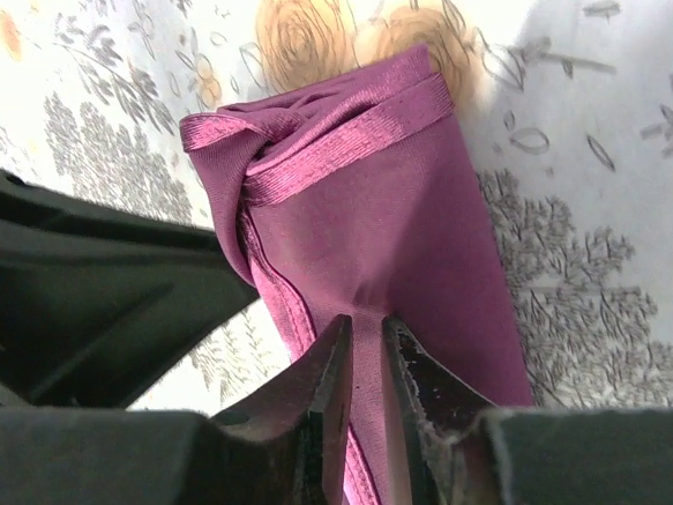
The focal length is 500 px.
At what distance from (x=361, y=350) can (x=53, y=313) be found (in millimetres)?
88

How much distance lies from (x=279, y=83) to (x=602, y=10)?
95 millimetres

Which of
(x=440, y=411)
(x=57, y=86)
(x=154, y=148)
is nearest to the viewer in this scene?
(x=440, y=411)

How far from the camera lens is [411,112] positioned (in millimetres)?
112

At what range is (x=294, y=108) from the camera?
0.422ft

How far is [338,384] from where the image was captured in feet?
0.328

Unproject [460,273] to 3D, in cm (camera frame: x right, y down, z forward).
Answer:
(3.1, 0.5, 12.4)

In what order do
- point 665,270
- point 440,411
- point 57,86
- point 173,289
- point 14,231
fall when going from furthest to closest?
1. point 57,86
2. point 173,289
3. point 14,231
4. point 665,270
5. point 440,411

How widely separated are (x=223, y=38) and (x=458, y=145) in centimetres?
9.6

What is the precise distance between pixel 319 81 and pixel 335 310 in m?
0.066

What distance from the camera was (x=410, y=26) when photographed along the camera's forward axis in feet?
0.391

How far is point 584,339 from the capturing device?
0.372ft

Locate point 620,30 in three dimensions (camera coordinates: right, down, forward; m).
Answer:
(0.053, -0.041, 0.089)

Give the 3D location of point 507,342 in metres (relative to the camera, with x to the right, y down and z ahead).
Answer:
(0.044, 0.023, 0.125)

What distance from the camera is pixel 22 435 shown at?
0.034 m

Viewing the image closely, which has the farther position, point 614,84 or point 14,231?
point 14,231

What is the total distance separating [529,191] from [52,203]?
0.141 m

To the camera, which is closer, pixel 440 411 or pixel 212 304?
pixel 440 411

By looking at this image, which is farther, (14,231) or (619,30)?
(14,231)

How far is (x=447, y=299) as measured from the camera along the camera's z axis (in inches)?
5.02

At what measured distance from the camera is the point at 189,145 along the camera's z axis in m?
0.138

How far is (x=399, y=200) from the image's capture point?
122 millimetres

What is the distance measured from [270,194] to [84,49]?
0.543ft
